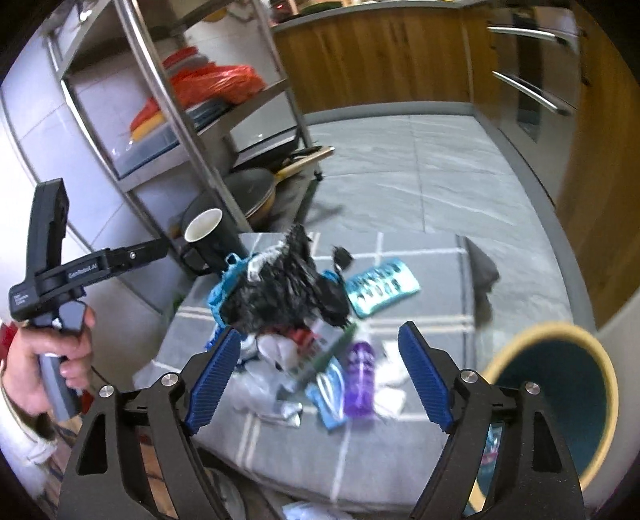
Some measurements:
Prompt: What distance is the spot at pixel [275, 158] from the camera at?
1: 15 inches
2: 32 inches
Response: 2

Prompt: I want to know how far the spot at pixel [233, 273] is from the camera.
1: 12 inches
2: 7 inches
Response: 1

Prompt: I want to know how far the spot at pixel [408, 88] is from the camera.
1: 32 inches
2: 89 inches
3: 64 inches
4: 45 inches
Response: 4

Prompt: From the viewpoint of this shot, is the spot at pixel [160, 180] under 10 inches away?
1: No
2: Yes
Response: 1

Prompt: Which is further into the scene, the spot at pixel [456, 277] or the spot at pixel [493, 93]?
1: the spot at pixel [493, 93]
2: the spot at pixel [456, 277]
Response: 1

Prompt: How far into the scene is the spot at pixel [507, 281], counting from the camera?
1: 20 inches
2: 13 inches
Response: 1

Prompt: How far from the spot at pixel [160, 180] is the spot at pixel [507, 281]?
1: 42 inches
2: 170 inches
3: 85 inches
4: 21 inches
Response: 1

